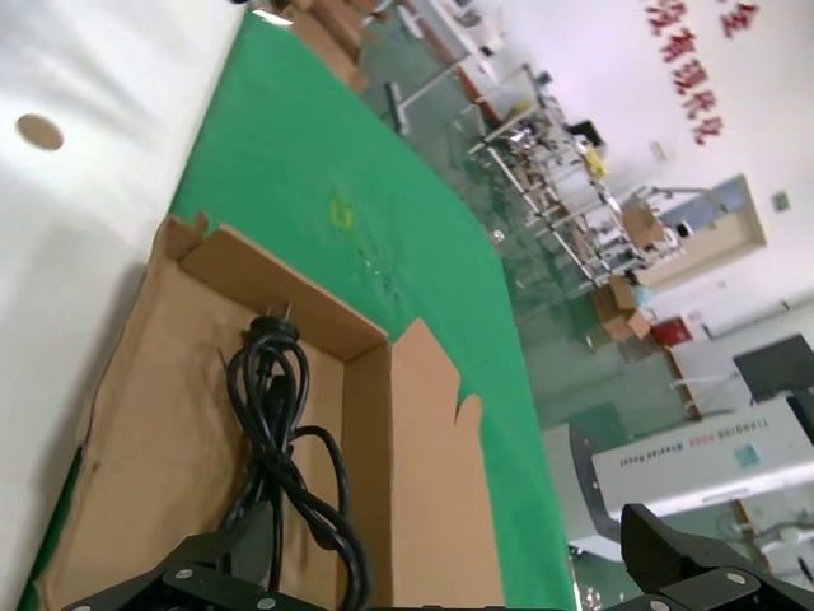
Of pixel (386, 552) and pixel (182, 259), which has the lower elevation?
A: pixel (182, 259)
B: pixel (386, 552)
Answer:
A
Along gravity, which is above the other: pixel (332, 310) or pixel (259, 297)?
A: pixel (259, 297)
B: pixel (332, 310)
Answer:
B
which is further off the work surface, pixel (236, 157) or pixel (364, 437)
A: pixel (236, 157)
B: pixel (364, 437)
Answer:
B
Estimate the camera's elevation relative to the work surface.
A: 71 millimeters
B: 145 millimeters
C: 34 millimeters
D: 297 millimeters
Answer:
D
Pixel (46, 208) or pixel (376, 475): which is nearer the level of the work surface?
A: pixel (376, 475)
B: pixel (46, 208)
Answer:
B
